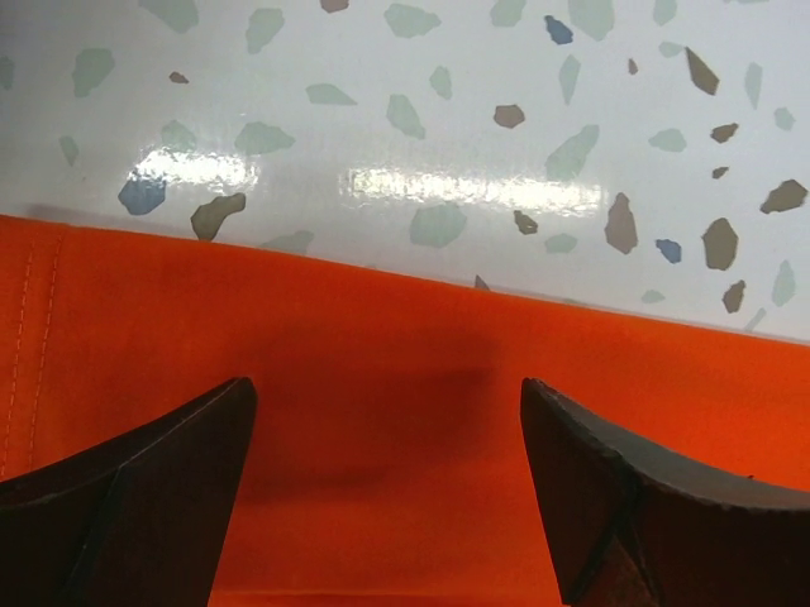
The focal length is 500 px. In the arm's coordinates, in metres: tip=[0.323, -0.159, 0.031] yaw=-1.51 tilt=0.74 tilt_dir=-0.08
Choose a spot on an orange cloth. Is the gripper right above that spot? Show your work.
Orange cloth: at (386, 493)
Spot straight below the gripper: (383, 380)
Offset right in the picture ≈ 0.002 m
Offset up in the picture ≈ -0.037 m
Picture right, in the arm's axes = (cos(yaw), sin(yaw)) = (cos(-1.51), sin(-1.51)) = (0.061, -0.998)
Picture up, in the arm's axes = (-sin(yaw), cos(yaw)) = (0.998, 0.061)
Move = offset right * picture right + offset up * picture up = 0.002 * (0.061, -0.998) + (-0.037) * (0.998, 0.061) = (-0.037, -0.004) m
Target = tip + move = (0.323, -0.159) + (-0.037, -0.004) = (0.286, -0.163) m
Distance to move = sqrt((-0.037)^2 + (-0.004)^2) = 0.037 m
Lined up (within 0.02 m)? 0.037 >= 0.02, so no
